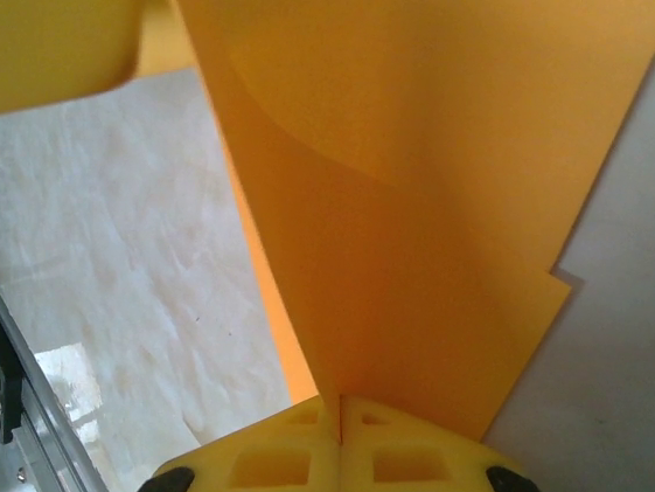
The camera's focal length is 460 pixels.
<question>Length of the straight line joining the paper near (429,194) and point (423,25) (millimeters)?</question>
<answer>28mm</answer>
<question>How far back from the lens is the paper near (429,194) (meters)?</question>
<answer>0.081m</answer>
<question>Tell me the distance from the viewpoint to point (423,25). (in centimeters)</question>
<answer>7.7cm</answer>
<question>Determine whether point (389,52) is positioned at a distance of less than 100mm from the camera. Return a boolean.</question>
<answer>True</answer>
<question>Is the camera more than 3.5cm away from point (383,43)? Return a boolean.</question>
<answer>True</answer>
